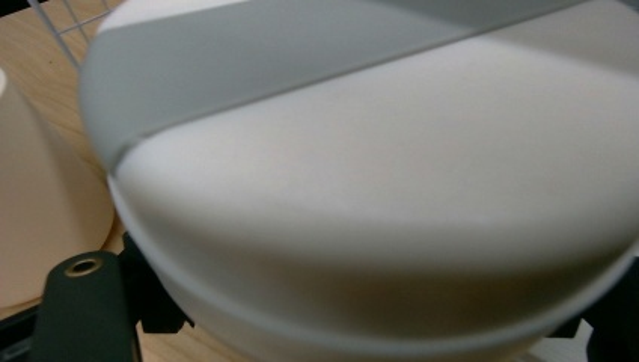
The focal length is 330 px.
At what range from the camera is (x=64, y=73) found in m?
0.313

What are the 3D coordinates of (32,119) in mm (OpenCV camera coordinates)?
(-125, -27, 142)

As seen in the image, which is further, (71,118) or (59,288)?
(71,118)

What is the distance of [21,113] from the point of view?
5.42 inches

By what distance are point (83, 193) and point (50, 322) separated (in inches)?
5.47

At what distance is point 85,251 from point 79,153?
101 millimetres

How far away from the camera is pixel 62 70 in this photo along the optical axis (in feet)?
1.040

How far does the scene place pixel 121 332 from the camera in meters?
0.051

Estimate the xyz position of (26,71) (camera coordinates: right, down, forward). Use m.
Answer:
(-0.286, -0.107, 0.318)

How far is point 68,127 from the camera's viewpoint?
258 mm

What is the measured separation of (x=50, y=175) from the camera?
147 mm

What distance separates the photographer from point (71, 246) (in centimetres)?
16.7

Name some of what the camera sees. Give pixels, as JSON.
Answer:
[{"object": "container", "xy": [360, 187]}]

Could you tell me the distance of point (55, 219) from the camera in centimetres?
15.5

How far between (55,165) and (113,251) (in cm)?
5.7

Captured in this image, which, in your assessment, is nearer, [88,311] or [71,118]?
[88,311]

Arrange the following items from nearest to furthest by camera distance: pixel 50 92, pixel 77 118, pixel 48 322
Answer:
pixel 48 322, pixel 77 118, pixel 50 92
